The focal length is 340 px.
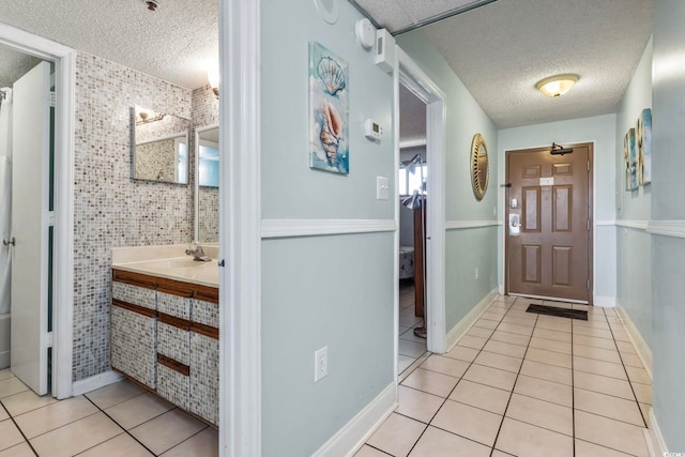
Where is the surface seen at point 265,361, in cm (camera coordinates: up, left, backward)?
(-45, 26, -114)

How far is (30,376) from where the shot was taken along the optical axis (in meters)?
2.10

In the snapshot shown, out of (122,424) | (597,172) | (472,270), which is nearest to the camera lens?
(122,424)

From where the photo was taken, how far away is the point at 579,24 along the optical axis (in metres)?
2.24

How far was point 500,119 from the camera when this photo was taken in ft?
14.0

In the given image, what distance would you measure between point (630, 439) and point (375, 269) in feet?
4.73

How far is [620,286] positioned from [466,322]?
2.11 metres

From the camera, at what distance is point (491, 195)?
433 cm

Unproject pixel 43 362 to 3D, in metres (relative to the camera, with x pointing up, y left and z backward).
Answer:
(-0.80, 1.80, -2.01)

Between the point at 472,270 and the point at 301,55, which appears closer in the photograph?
the point at 301,55

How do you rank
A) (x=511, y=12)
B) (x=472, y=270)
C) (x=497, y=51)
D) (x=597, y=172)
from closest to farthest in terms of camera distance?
(x=511, y=12) → (x=497, y=51) → (x=472, y=270) → (x=597, y=172)

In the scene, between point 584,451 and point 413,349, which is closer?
point 584,451

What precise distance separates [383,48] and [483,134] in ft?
8.70

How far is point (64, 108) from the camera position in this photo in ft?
6.53

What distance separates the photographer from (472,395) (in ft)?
6.63

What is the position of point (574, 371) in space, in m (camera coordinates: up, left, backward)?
(-0.99, -1.61, -2.32)

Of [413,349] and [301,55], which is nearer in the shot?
[301,55]

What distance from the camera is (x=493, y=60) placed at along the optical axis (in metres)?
2.75

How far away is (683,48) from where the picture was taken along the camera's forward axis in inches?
47.9

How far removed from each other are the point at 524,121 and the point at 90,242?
4.77 metres

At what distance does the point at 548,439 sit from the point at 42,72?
3471 mm

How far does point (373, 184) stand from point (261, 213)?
2.52 feet

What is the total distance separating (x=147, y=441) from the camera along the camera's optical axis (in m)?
1.61
